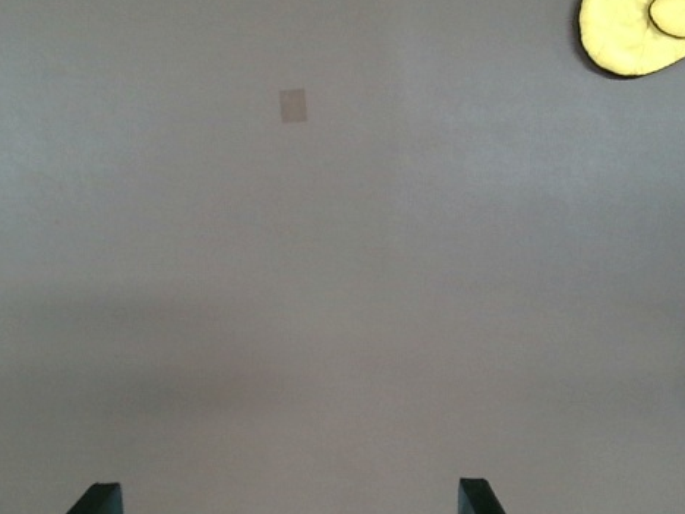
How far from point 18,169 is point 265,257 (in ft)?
0.82

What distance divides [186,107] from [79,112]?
0.10 m

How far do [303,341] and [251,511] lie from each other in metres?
0.19

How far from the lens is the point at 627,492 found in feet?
1.86

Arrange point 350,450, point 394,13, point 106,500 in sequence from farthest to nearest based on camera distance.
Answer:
point 350,450 → point 394,13 → point 106,500

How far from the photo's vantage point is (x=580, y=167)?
538mm

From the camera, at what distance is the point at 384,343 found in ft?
1.80

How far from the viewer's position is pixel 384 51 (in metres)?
0.53

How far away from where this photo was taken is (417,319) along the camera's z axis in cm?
54.8

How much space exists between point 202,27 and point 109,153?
0.477 feet

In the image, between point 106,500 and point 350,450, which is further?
point 350,450

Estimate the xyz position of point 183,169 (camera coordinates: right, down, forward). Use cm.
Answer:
(-14.9, -8.2, 53.3)

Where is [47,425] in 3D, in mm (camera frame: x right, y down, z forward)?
(-296, 169, 553)

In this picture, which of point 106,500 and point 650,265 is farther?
point 650,265

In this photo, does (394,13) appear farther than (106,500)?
Yes

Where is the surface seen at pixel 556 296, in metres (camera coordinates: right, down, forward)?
(0.206, 0.038, 0.549)

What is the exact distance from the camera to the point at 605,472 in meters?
0.56

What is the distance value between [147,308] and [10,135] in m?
0.21

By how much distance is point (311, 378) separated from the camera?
0.55 m

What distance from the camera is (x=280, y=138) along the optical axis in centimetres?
53.1

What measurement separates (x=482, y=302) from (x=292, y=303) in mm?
183

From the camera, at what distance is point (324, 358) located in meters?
0.55

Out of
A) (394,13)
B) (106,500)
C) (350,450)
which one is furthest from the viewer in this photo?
(350,450)
